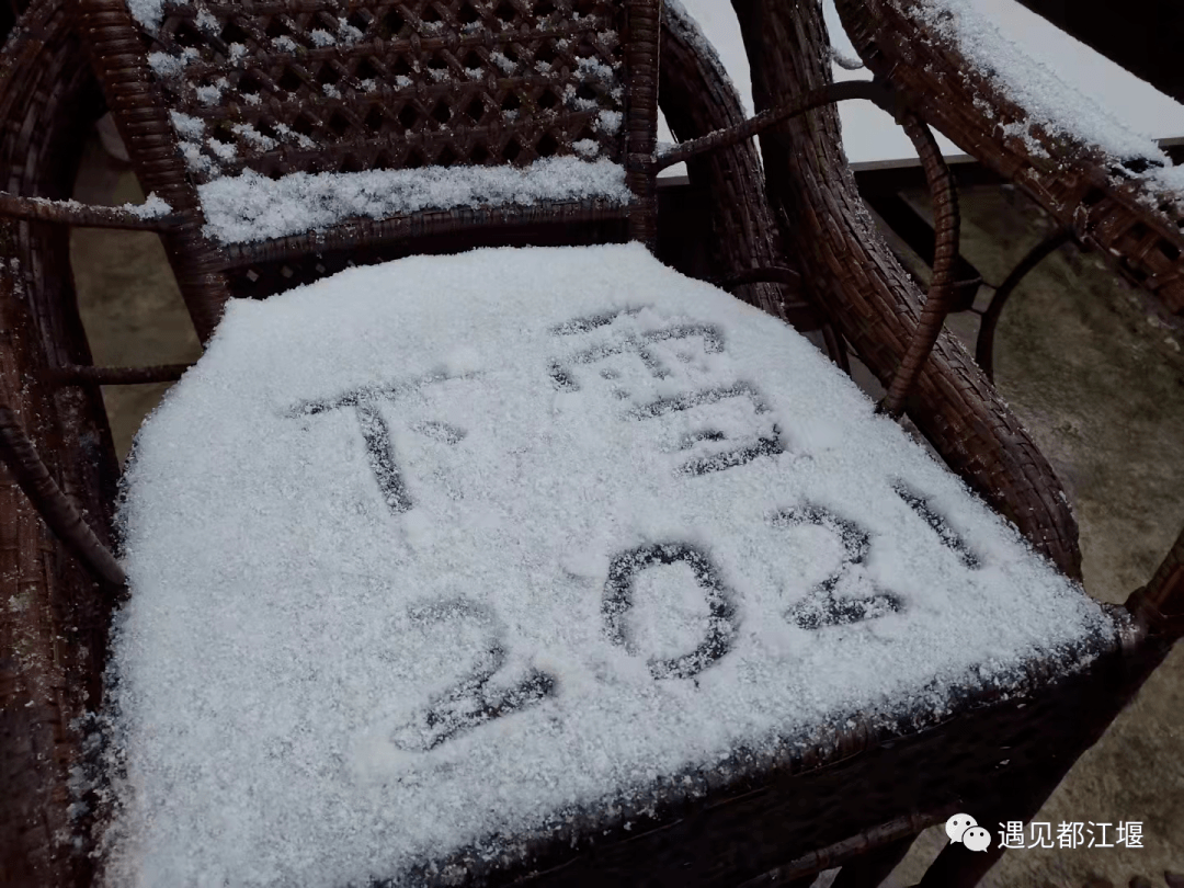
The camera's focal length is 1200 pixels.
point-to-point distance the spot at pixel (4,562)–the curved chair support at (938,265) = 667 millimeters
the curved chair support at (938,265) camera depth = 886 millimeters
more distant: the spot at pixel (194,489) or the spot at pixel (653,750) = the spot at pixel (194,489)
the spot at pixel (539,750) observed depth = 719 millimeters
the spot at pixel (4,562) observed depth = 737 millimeters
